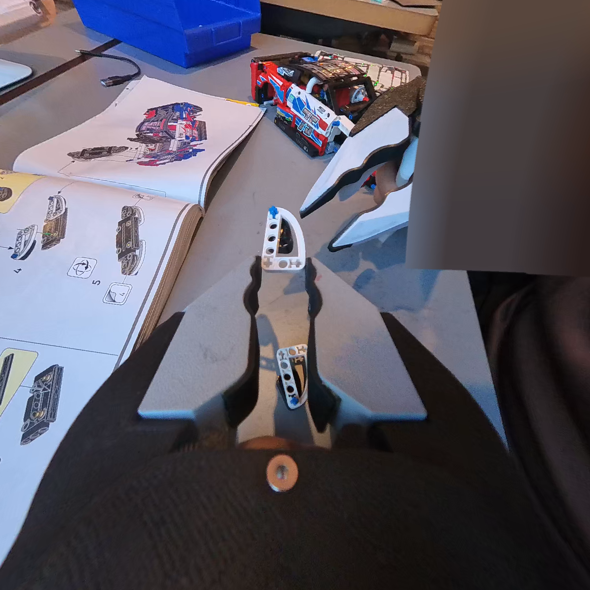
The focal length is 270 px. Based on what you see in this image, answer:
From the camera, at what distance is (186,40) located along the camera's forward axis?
1.322 ft

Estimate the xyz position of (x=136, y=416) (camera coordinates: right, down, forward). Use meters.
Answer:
(-0.037, 0.028, 0.063)

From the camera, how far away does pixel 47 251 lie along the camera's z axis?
7.64 inches

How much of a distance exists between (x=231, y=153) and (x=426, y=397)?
0.349 metres

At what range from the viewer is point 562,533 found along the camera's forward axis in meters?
0.217

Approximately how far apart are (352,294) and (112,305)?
0.167 meters

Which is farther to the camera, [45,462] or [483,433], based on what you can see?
[45,462]

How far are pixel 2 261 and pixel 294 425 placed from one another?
9.40 inches

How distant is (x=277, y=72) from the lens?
0.363 m

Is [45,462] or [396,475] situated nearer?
[396,475]

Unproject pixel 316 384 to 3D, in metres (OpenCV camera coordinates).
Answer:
(0.006, 0.024, 0.073)

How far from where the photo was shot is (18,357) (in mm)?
162

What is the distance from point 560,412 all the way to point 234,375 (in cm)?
28.3

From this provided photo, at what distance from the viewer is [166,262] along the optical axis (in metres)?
0.200

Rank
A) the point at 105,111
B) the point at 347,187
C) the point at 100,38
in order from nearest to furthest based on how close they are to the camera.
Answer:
the point at 347,187, the point at 105,111, the point at 100,38

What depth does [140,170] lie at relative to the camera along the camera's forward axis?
0.844 ft

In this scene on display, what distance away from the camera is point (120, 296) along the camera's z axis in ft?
0.608

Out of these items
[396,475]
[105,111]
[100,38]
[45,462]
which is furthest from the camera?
[100,38]

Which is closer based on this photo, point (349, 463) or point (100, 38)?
point (349, 463)

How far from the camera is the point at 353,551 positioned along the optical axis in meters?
0.043

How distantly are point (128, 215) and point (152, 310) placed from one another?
85mm

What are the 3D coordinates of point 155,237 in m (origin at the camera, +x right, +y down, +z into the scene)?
(-0.110, -0.046, 0.206)

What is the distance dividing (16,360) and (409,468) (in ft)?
0.727
